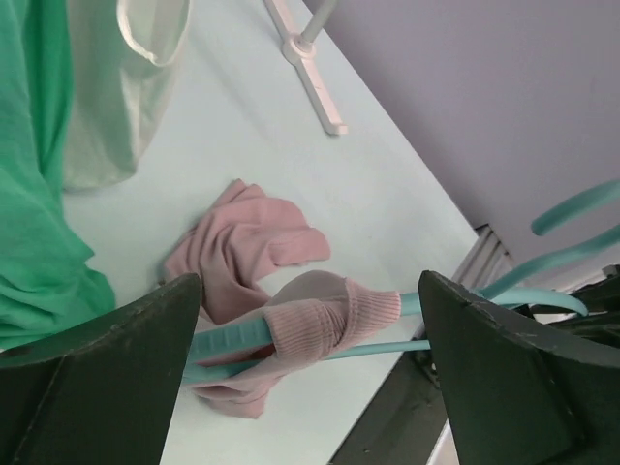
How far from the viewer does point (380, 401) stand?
0.519 m

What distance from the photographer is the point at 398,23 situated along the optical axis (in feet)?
2.432

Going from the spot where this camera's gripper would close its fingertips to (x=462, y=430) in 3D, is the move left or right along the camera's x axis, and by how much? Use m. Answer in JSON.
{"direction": "right", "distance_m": 0.045}

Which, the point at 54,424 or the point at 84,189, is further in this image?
the point at 84,189

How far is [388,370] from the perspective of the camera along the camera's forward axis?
1.801 ft

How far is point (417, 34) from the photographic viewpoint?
731 mm

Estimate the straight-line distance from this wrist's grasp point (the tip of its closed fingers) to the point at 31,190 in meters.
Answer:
0.232

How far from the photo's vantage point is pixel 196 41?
0.590 meters

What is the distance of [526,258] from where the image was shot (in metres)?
0.816

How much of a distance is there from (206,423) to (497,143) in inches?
27.44

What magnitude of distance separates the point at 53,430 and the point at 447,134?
2.730 feet

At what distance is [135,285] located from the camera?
1.343 feet

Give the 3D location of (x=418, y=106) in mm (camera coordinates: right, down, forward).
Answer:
(221, -274, 798)

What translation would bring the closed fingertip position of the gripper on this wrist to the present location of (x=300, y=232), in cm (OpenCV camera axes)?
(-1.5, -2.3, 35.9)

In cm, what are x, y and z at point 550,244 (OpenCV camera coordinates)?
(48.8, 1.8, 77.1)

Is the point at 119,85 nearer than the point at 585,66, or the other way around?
the point at 119,85

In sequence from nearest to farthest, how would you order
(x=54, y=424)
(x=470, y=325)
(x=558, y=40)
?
(x=54, y=424), (x=470, y=325), (x=558, y=40)

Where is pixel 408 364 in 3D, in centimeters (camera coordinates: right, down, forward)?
(14.3, 19.4, 56.8)

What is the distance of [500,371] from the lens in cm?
8.5

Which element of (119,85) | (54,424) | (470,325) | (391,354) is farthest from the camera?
(391,354)

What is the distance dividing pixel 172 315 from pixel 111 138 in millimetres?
316

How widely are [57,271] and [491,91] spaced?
733mm

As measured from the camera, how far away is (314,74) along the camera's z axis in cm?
68.3

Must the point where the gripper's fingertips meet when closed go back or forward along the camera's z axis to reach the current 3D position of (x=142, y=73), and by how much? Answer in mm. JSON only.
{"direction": "forward", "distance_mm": 156}

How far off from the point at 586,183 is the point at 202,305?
0.689 metres

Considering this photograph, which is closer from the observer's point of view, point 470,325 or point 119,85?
point 470,325

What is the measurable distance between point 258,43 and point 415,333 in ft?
1.850
